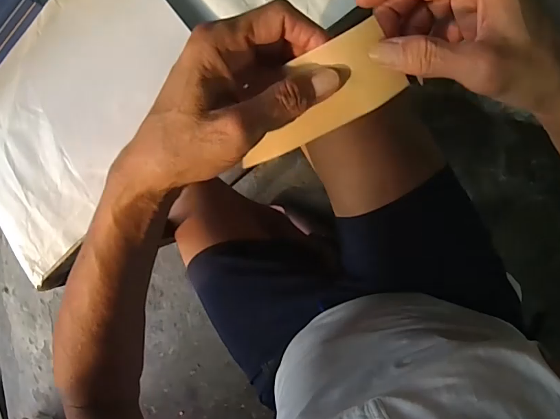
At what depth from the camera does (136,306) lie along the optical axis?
30.4 centimetres

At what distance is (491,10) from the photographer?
17.7 cm

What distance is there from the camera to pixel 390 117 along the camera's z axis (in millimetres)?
372

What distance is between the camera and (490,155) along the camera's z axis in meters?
1.008

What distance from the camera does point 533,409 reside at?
0.658 ft

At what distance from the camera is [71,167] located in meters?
0.362

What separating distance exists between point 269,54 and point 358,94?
5.7cm

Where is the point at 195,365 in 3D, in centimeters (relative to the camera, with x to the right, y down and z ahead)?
(-25.0, 46.6, 116.8)

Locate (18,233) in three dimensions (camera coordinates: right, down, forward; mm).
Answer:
(-272, 36, 378)

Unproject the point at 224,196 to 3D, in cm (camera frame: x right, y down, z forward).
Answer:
(-9.5, -2.1, 72.2)

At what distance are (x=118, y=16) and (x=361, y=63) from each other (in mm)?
250

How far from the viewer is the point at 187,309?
116.2cm

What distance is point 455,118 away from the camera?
0.981 m

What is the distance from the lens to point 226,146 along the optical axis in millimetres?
209
